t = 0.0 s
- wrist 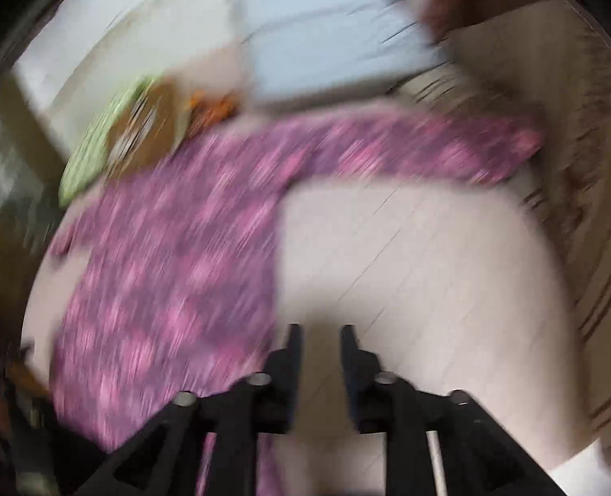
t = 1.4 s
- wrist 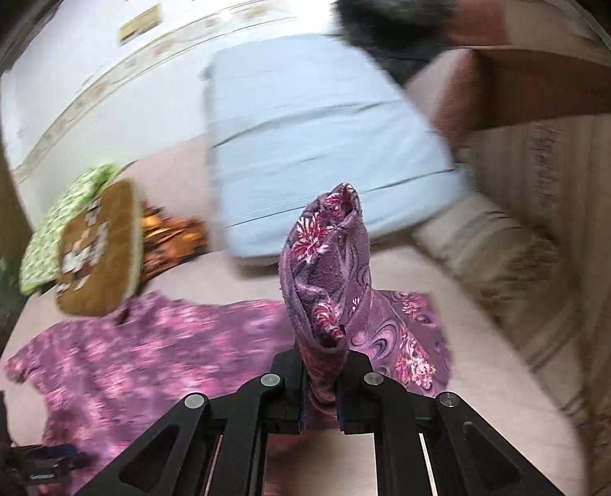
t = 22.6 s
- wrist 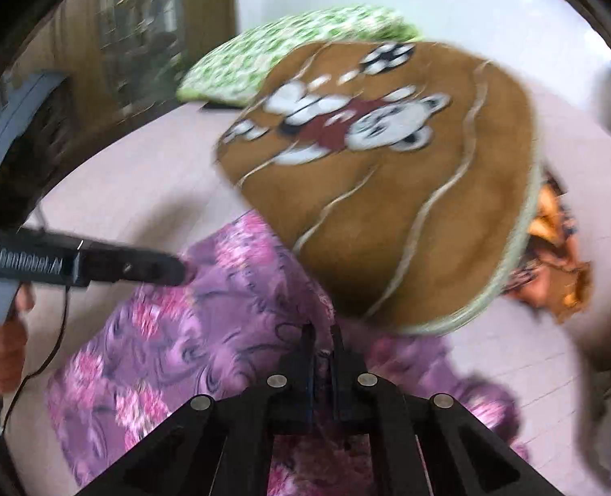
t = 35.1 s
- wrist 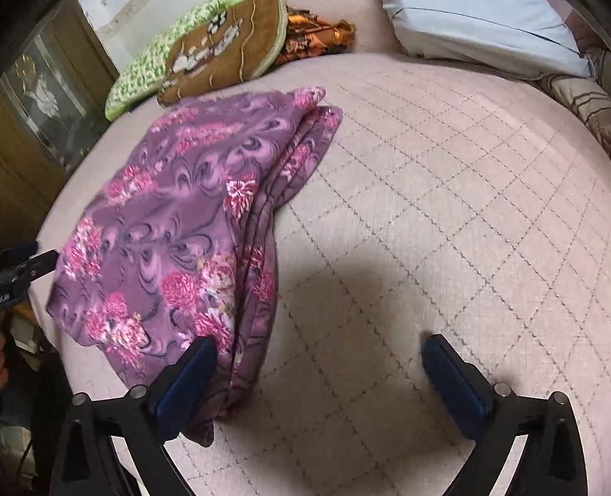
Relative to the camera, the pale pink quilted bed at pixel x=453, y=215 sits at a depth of 152 mm.
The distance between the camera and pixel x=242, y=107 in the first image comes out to 522 mm.
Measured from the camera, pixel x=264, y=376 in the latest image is 122 mm away.
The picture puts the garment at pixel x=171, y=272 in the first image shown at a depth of 258 mm.
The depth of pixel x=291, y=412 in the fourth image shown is 107 mm.
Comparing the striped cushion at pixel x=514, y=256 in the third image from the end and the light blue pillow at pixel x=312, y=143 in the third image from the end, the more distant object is the light blue pillow.
